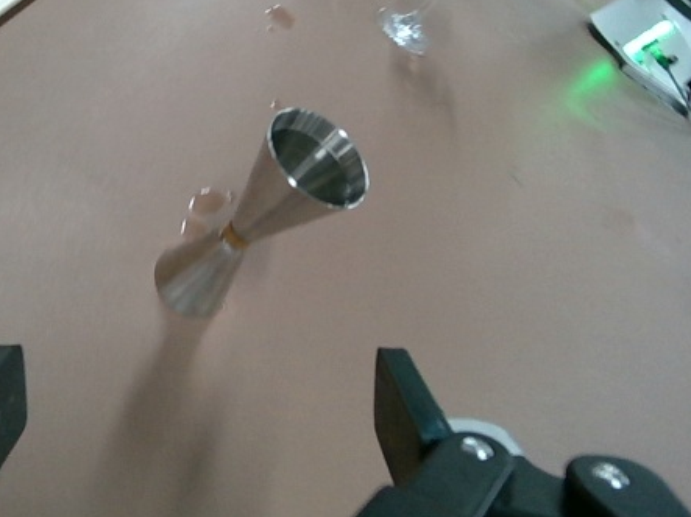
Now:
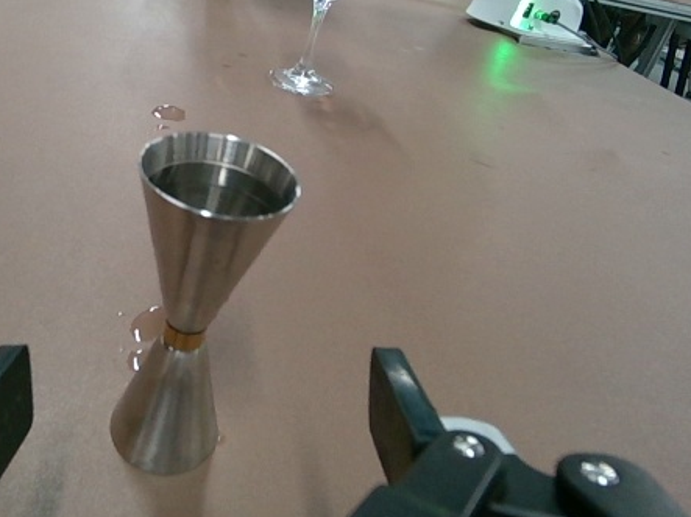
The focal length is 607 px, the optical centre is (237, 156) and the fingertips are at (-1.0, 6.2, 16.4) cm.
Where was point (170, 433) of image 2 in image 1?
[195, 291]
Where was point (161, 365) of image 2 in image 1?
[211, 247]
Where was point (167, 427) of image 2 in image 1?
[195, 286]
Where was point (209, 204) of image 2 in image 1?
[299, 170]
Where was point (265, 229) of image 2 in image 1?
[328, 212]
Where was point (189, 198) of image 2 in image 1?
[288, 159]
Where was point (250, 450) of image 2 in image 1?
[241, 323]
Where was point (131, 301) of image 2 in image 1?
[198, 178]
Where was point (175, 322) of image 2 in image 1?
[236, 227]
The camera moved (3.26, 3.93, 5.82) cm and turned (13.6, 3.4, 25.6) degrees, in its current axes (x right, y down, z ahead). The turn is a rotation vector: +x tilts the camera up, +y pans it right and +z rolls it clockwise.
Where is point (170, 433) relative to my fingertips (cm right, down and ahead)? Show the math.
Match in image 1: (195, 291)
Lens distortion: small
With the camera's turn undone = (195, 291) rotated by (-13.6, -3.4, -25.6) degrees = (257, 464)
Parallax in x = 257 - 170 = 87 px
Pixels from centre = 257 - 237 = 20 px
Depth = (focal length * move right - pixels from centre * move ahead) / parallax = (607 * 3.26 - 20 * 5.82) / 87 = (1978.82 - 116.4) / 87 = 1862.42 / 87 = 21.4 cm
Right of the camera = (x - centre x) * depth / focal length = (170 - 237) * 21.4 / 607 = -2.4 cm
Down from the camera = (y - centre y) * depth / focal length = (433 - 156) * 21.4 / 607 = 9.8 cm
Offset = (right, down, depth) - fingertips = (-2.4, 9.8, 21.4) - (-1.0, 6.2, 16.4) = (-1.4, 3.6, 5.0) cm
Is that point where the fingertips would close? no
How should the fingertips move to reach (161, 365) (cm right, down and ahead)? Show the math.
Match in image 1: (211, 247)
Lens distortion: small
With the camera's turn undone = (211, 247) rotated by (-13.6, -3.4, -25.6) degrees = (251, 409)
Parallax in x = 251 - 161 = 90 px
Pixels from centre = 251 - 237 = 14 px
Depth = (focal length * move right - pixels from centre * move ahead) / parallax = (607 * 3.26 - 14 * 5.82) / 90 = (1978.82 - 81.48) / 90 = 1897.34 / 90 = 21.1 cm
Right of the camera = (x - centre x) * depth / focal length = (161 - 237) * 21.1 / 607 = -2.6 cm
Down from the camera = (y - centre y) * depth / focal length = (365 - 156) * 21.1 / 607 = 7.3 cm
Offset = (right, down, depth) - fingertips = (-2.6, 7.3, 21.1) - (-1.0, 6.2, 16.4) = (-1.6, 1.1, 4.7) cm
Is that point where the fingertips would close? no
